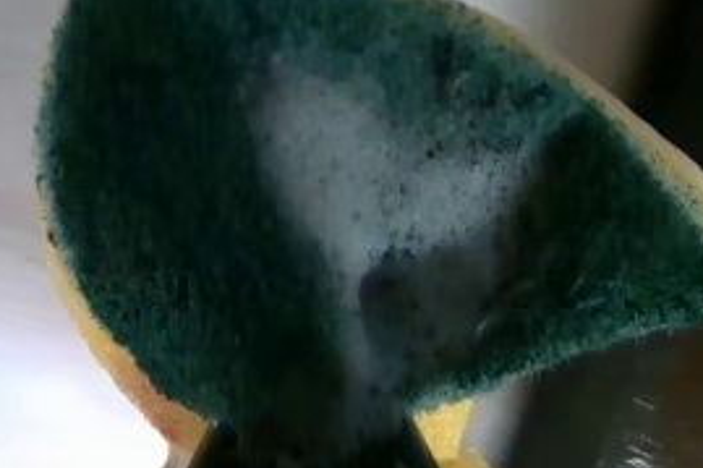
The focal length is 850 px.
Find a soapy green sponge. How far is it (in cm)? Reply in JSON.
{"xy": [375, 218], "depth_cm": 8.2}
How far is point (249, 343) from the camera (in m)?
0.080
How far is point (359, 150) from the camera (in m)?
0.083
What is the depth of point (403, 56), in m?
0.084
